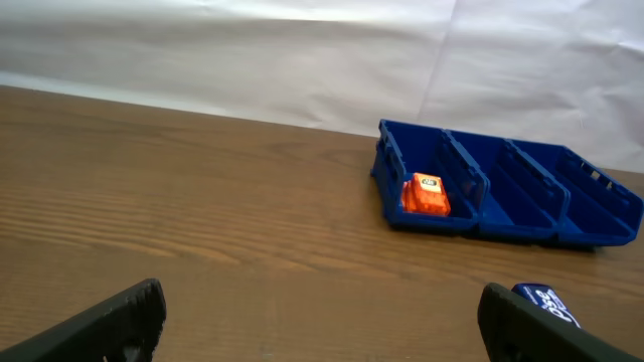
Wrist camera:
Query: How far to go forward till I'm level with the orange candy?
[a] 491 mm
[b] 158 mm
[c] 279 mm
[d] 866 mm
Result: [c]
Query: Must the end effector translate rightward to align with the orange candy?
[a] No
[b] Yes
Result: [b]
